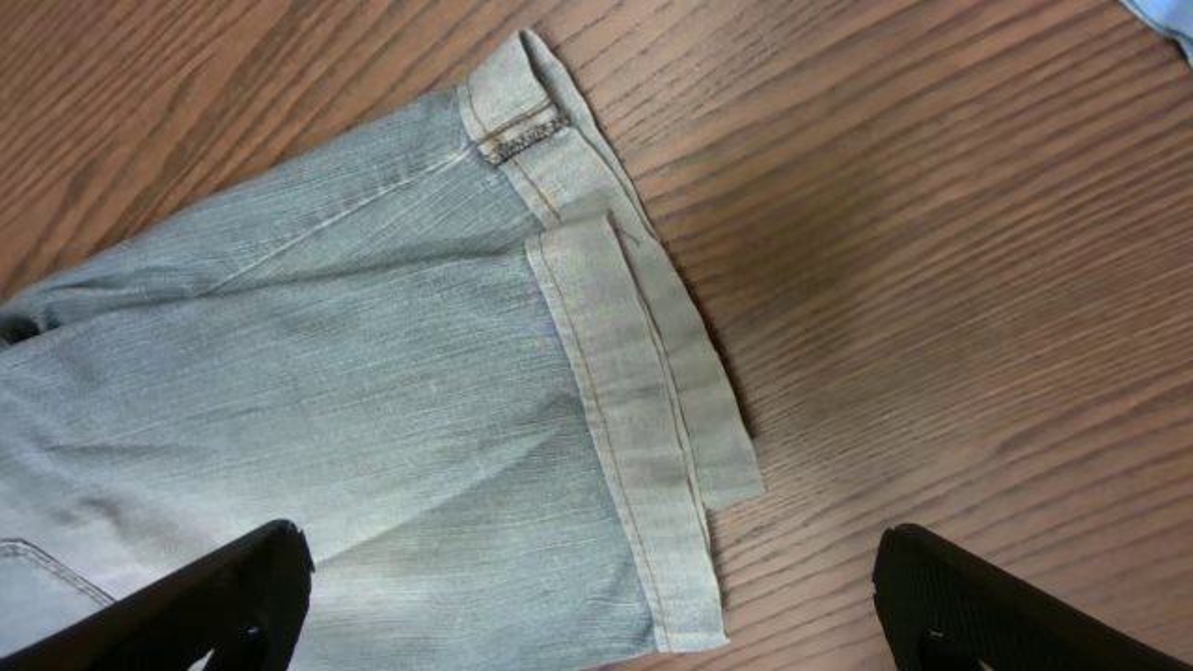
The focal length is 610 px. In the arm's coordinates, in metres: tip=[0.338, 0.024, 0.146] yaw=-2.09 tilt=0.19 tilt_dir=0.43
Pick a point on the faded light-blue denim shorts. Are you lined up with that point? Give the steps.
Faded light-blue denim shorts: pixel (386, 355)
Where the gripper would land: (650, 306)
Gap right in the picture ≈ -0.118 m
Gap up in the picture ≈ -0.032 m
Picture right, in the arm's axes = (cos(yaw), sin(yaw)) = (cos(-2.09), sin(-2.09)) = (-0.496, -0.868)
Picture up, in the arm's axes = (-sin(yaw), cos(yaw)) = (0.868, -0.496)
Move = gap right × picture right + gap up × picture up = -0.118 × (-0.496, -0.868) + (-0.032) × (0.868, -0.496) = (0.031, 0.118) m
New position = tip + move = (0.338, 0.024) + (0.031, 0.118) = (0.369, 0.142) m
Length of the move = √(0.031² + 0.118²) = 0.122 m
Lined up (within 0.02 m)? 0.122 ≥ 0.02, so no
